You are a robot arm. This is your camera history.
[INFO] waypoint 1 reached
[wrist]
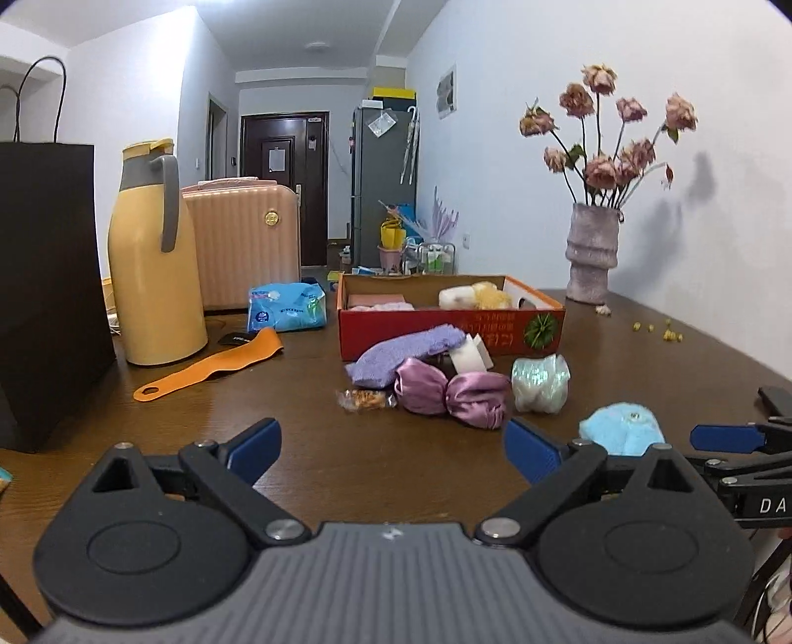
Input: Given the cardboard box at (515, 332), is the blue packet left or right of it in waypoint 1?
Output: Left.
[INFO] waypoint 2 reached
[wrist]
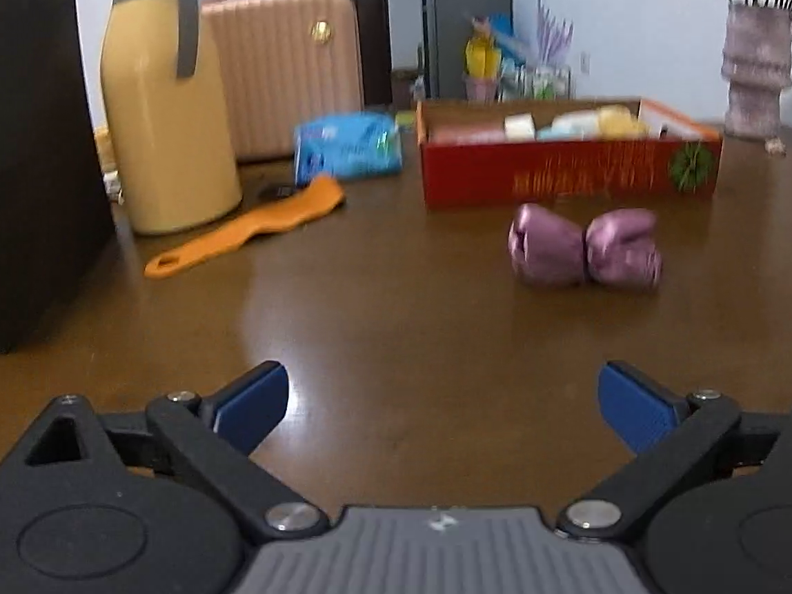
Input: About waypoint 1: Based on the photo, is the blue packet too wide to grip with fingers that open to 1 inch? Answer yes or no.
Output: Yes.
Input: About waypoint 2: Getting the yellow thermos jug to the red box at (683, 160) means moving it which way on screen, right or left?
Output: Right.
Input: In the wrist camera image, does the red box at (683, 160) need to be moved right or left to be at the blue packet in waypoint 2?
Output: Left.
